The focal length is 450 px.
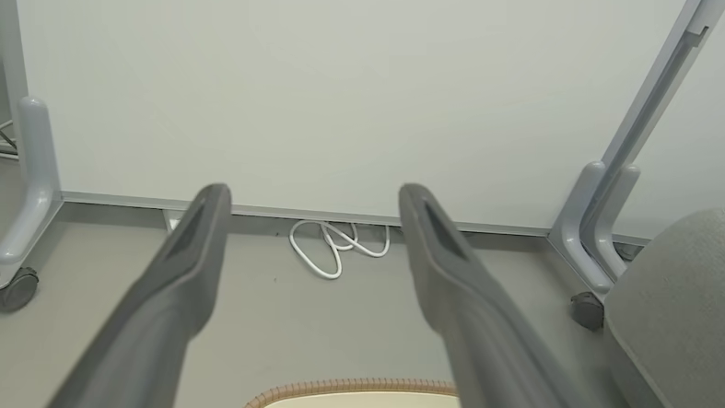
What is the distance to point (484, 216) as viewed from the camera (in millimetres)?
898

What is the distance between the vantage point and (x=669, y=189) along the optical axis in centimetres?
94.0

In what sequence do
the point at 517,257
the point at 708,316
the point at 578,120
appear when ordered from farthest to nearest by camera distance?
the point at 517,257 → the point at 578,120 → the point at 708,316

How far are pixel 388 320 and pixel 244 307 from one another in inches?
9.21

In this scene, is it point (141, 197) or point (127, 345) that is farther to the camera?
point (141, 197)

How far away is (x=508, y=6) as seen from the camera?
65.6 cm

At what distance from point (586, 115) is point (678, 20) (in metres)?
0.197

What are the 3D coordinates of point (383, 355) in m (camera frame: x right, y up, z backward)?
(0.031, -0.228, -0.703)

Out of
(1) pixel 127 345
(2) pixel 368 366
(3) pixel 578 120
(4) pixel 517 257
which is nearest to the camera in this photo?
(1) pixel 127 345

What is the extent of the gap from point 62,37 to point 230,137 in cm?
27.2

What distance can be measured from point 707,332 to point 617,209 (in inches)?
17.15

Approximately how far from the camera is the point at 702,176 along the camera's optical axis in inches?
36.58

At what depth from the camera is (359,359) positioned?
2.256 feet

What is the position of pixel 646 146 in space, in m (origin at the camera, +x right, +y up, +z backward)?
(0.528, 0.108, -0.864)

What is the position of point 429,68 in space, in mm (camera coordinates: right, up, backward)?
(104, 211, -693)

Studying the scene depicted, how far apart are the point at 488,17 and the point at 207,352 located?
631mm

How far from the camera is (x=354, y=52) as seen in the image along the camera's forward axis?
0.655m

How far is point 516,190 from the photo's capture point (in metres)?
0.871

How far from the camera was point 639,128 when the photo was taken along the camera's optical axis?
2.746 ft

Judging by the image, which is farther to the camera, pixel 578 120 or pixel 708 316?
pixel 578 120

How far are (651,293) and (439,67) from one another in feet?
1.399

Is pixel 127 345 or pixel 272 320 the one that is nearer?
pixel 127 345

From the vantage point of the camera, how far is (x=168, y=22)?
22.94 inches
